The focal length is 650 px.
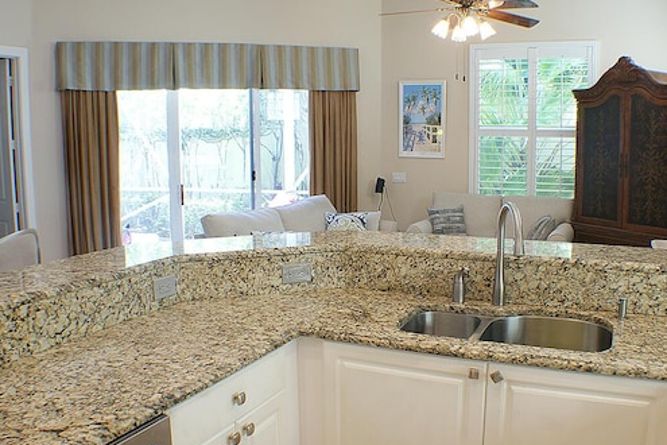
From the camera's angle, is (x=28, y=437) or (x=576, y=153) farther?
(x=576, y=153)

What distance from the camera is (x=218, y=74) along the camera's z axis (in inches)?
242

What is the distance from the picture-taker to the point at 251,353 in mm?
1844

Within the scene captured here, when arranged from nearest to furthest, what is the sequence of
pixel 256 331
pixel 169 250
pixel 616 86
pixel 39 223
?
1. pixel 256 331
2. pixel 169 250
3. pixel 616 86
4. pixel 39 223

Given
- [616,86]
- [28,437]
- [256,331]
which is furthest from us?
[616,86]

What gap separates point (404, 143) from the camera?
6.68m

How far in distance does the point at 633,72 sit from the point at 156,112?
13.8 feet

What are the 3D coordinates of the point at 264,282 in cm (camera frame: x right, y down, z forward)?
(-26, 23, 247)

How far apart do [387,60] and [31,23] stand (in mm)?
3283

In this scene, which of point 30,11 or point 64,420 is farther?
point 30,11

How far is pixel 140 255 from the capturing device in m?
2.35

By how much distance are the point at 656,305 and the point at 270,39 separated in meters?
4.95

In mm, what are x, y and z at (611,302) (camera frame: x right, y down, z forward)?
(934, 270, 2137)

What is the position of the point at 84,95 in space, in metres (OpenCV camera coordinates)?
(-2.24, -1.15, 6.02)

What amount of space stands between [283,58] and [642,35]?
329 cm

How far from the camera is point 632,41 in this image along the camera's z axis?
5736mm

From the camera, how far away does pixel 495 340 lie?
219cm

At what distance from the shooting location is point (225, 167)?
21.1ft

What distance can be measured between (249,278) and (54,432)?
1.14m

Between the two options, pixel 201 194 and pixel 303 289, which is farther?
pixel 201 194

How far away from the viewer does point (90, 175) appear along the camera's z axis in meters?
6.06

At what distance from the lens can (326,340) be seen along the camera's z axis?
80.7 inches

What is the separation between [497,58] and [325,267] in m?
4.38
